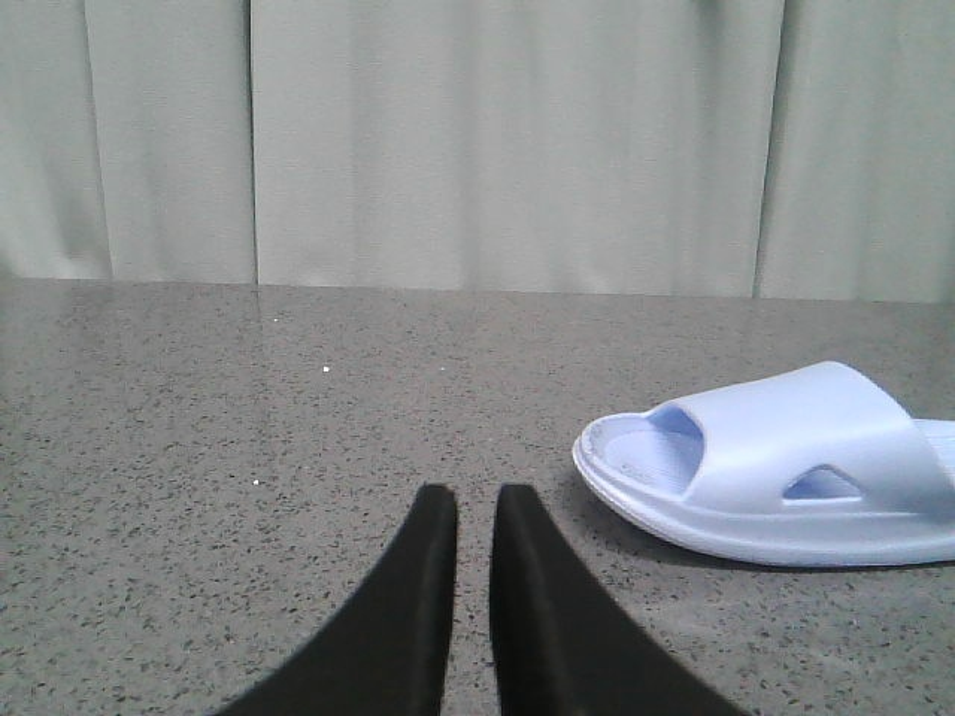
- lateral gap from the fingertips to the slipper at pixel (800,469): 12 cm right.
- end effector approach offset of the slipper at pixel (800,469): 14 cm.
